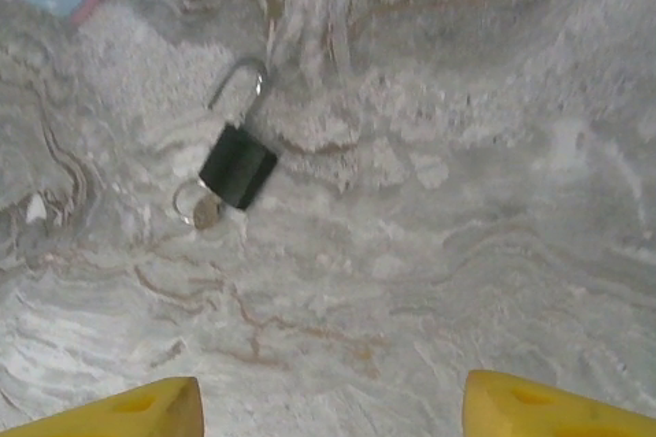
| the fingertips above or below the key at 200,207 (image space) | below |
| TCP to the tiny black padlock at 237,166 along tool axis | 0.144 metres |
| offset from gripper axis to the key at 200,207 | 0.060 metres left, 0.039 metres down |
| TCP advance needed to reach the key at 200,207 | 0.156 metres |
